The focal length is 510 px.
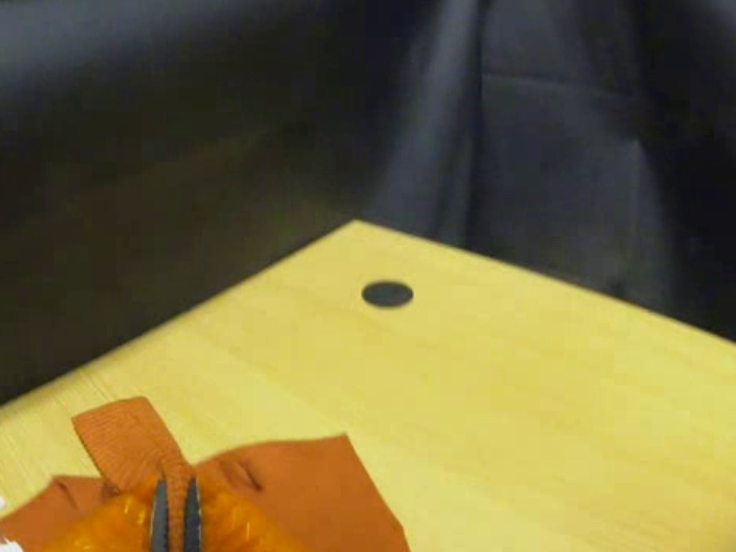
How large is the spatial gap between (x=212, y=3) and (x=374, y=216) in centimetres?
38.0

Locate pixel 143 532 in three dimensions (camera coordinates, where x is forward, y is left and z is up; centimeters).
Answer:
(9.5, 4.7, -7.0)

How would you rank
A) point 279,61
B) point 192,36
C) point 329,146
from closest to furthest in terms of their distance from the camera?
point 192,36, point 279,61, point 329,146

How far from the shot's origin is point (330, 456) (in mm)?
306

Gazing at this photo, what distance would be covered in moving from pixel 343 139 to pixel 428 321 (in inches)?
9.65

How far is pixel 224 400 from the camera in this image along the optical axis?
1.147ft

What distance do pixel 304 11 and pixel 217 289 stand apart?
1.055ft

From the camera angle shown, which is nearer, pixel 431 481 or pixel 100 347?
pixel 431 481

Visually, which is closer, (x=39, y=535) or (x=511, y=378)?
(x=39, y=535)

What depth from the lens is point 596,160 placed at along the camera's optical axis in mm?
699

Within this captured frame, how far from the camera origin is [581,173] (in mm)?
719

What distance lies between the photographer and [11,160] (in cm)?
24.9

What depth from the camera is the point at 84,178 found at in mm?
298

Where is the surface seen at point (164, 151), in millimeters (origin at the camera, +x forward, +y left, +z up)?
(344, 150, 110)

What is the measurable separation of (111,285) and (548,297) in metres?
0.418

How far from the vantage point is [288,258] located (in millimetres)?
546

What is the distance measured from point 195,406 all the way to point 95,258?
15.0cm

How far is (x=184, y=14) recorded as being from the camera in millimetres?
310

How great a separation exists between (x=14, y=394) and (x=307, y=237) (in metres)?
0.358

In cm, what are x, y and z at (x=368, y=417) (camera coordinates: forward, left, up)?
(34.2, -0.5, -11.2)

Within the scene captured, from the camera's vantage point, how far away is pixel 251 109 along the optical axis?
0.405m

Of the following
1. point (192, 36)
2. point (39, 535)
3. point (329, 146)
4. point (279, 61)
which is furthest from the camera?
point (329, 146)
